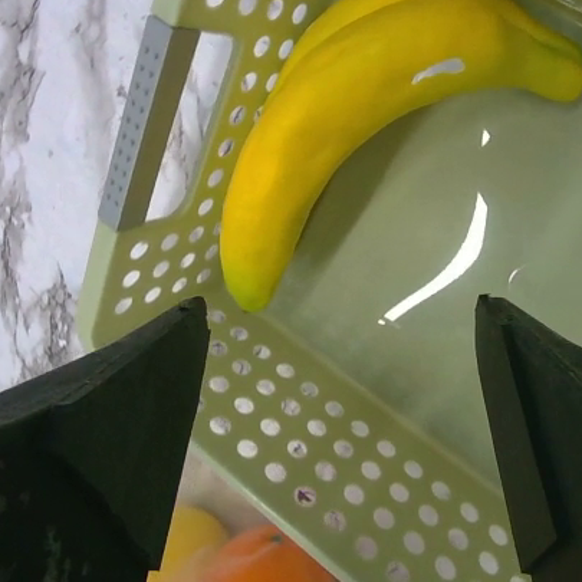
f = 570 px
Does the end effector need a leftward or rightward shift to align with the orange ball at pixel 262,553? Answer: Measured against the claw, the orange ball at pixel 262,553 lies left.
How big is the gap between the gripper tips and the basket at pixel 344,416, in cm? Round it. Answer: The gap between the jaw tips and the basket at pixel 344,416 is about 13 centimetres.
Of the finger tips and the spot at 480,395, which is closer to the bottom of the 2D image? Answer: The spot at 480,395 is nearer the bottom of the 2D image than the finger tips.
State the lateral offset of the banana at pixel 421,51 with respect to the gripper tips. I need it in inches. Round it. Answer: The lateral shift required before the jaws line up with the banana at pixel 421,51 is 1 inch to the right.
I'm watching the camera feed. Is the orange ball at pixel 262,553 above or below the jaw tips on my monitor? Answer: The orange ball at pixel 262,553 appears below the jaw tips in the frame.
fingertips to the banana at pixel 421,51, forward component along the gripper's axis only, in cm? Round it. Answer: Counting only the direction the gripper points, the banana at pixel 421,51 is ahead of the jaw tips by 7 centimetres.
